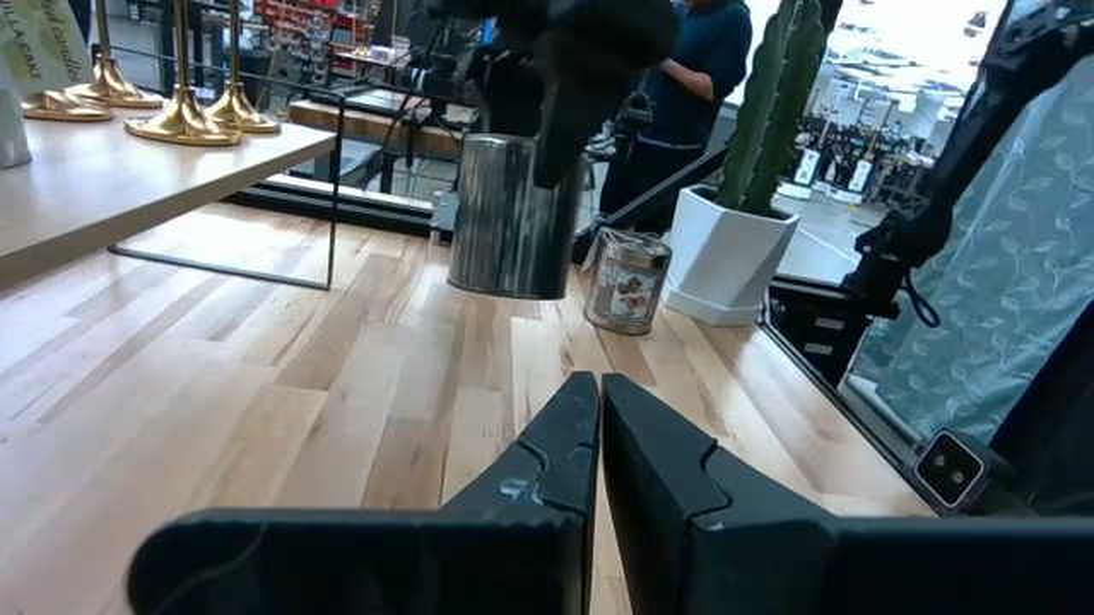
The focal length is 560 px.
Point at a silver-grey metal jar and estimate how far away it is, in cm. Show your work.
Position in the image: (515, 216)
Opposite edges: (502, 294), (528, 139)
Size in pixels = sqrt((528 - 502)^2 + (294 - 139)^2) = 157 px
Real size: about 9.2 cm
Depth = focal length * real size / size in pixels = 560 * 9.2 / 157 = 32.8 cm
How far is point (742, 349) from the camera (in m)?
0.623
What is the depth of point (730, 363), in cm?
58.3
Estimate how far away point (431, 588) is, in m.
0.036
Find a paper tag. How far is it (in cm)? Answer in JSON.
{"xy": [43, 48], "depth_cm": 24.4}
